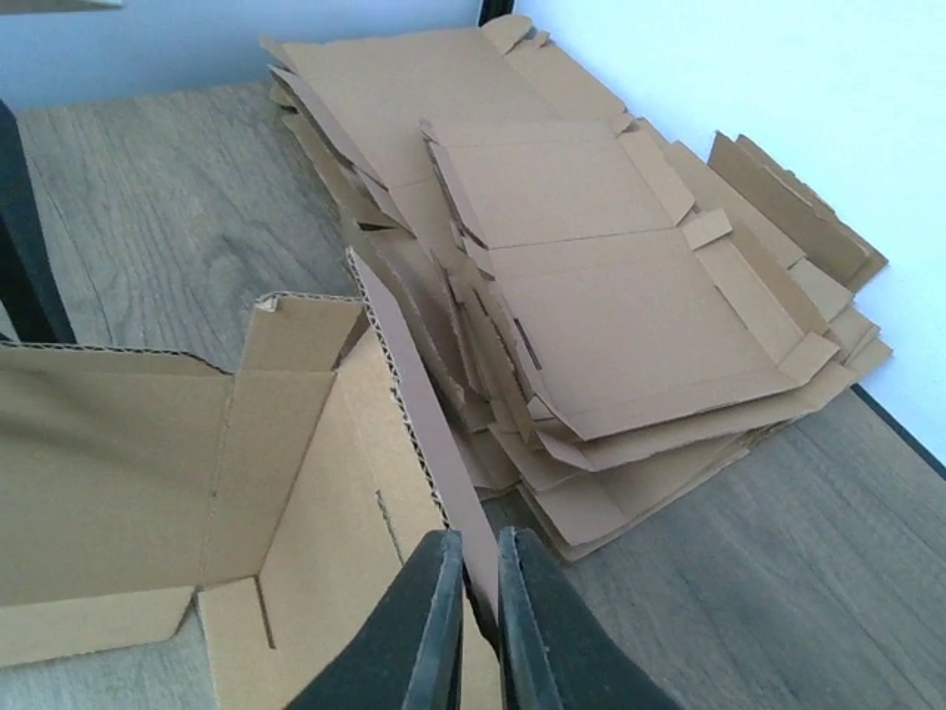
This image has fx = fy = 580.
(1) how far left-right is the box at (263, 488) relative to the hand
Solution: For the box at (263, 488): 8.2 centimeters left.
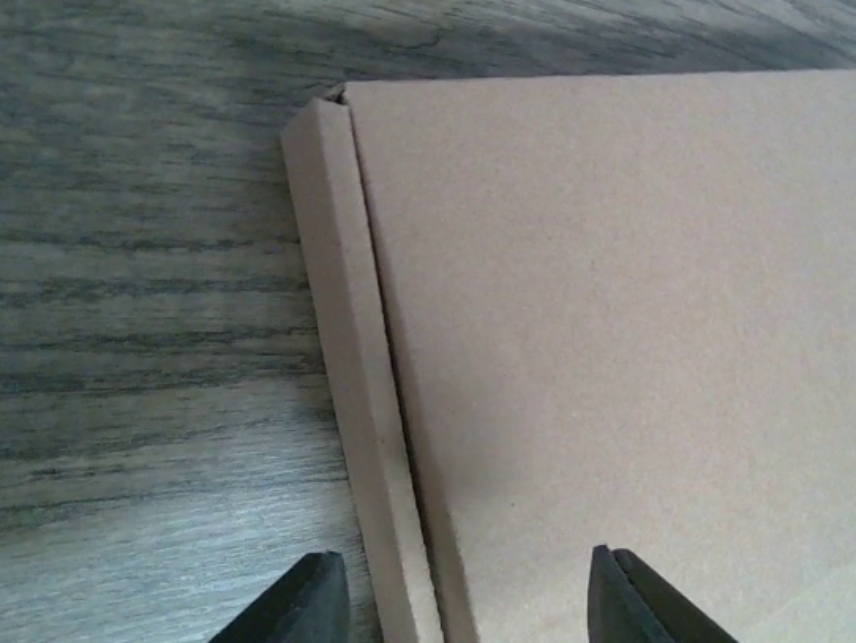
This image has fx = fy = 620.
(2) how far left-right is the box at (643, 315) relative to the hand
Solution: For the box at (643, 315): 3.8 centimeters right.
